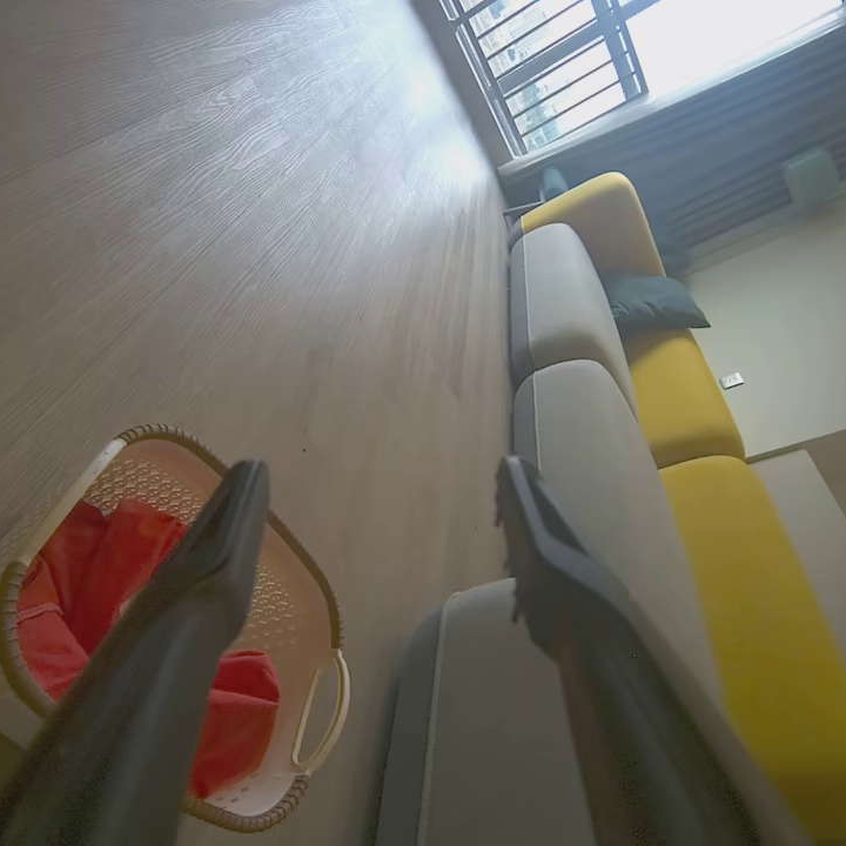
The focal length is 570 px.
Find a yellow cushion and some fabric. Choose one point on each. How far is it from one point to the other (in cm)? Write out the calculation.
Yellow cushion: pixel (797, 712), depth ≈ 140.2 cm
Fabric: pixel (562, 330), depth ≈ 203.3 cm
Difference in the image plane ≈ 112.4 cm
Depth difference = 203.3 - 140.2 = 63.1 cm
Total distance = √(difference in the image plane² + depth difference²) = √(112.4² + 63.1²) = 128.9 cm
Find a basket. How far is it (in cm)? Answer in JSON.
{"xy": [154, 465], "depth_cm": 48.7}
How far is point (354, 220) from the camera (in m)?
1.36
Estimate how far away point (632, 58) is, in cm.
350.4
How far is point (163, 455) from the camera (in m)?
0.49
